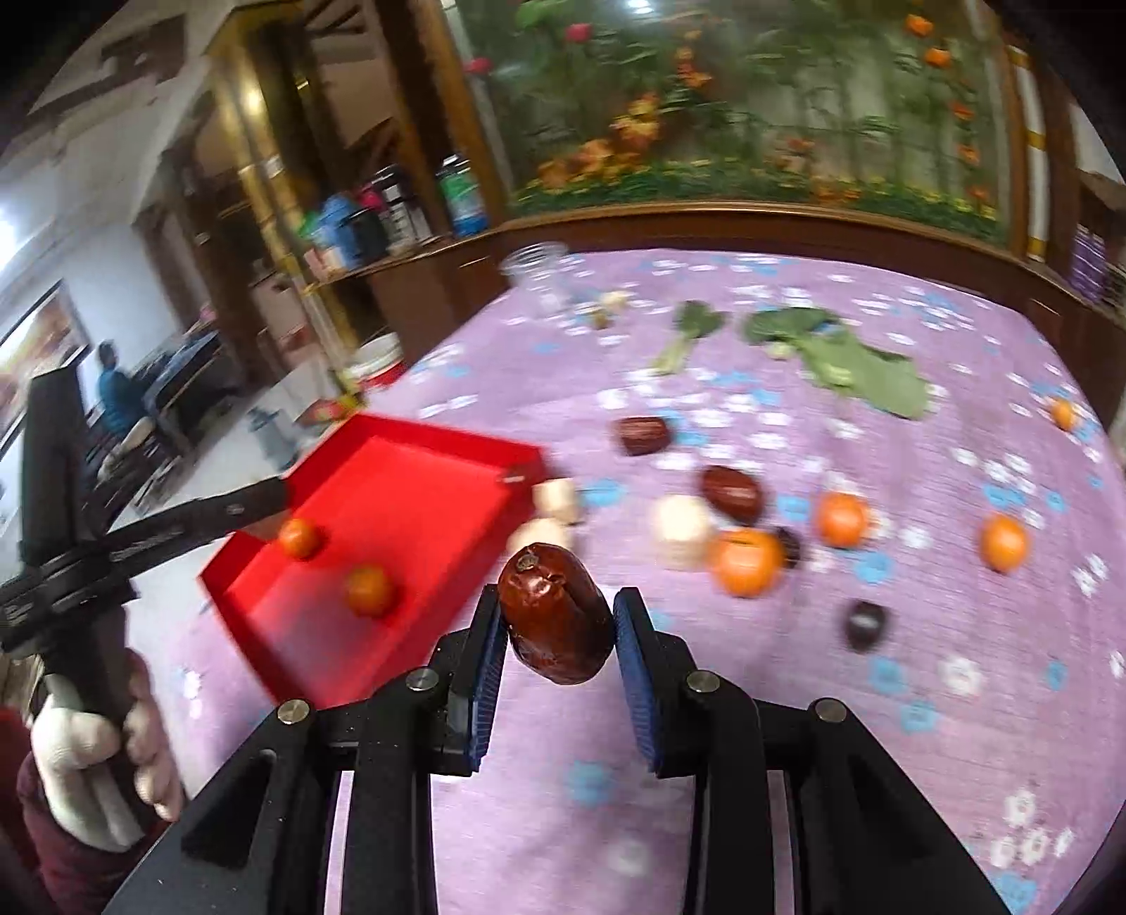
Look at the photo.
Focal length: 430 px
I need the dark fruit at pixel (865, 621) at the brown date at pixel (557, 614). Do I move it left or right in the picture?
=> Left.
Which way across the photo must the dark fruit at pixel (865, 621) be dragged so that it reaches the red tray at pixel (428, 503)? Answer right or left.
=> Left.
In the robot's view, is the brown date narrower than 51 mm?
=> Yes.
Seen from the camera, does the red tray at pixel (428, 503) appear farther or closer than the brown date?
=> Farther.
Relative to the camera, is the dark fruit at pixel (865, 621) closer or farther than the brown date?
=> Farther.
